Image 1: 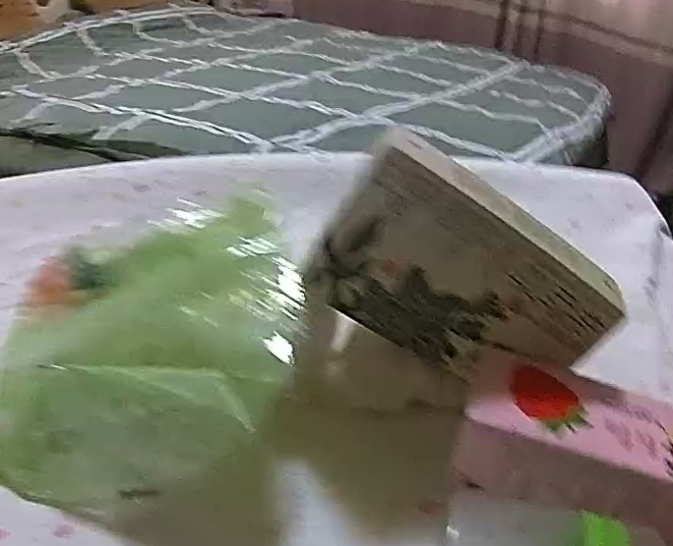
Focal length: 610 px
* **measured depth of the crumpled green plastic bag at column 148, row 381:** 19.6 cm.
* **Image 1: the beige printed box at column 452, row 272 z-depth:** 22.9 cm.
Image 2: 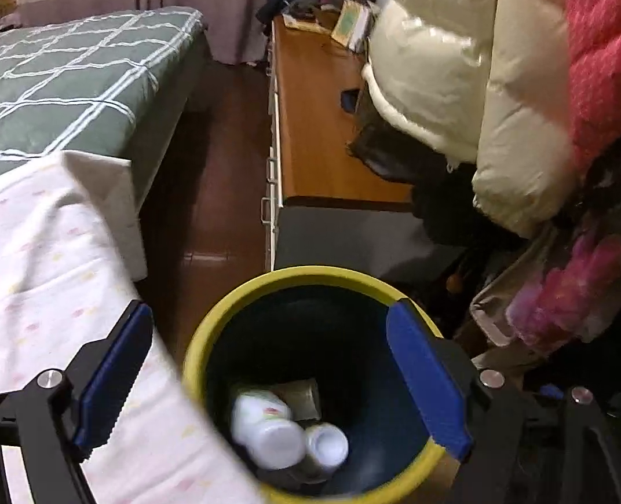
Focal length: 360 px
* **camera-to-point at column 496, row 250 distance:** 47.3 cm.
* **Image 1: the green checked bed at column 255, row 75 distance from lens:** 163.3 cm.
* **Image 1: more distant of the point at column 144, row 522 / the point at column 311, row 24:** The point at column 311, row 24.
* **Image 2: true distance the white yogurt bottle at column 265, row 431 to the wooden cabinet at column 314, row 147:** 60.4 cm.
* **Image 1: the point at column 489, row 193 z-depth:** 22.9 cm.
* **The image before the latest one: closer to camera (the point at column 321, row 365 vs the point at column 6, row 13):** The point at column 321, row 365.
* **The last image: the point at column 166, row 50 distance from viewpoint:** 113.3 cm.
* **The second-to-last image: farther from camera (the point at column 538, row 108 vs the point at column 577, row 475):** The point at column 538, row 108.
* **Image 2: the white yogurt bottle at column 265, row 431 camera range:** 29.3 cm.
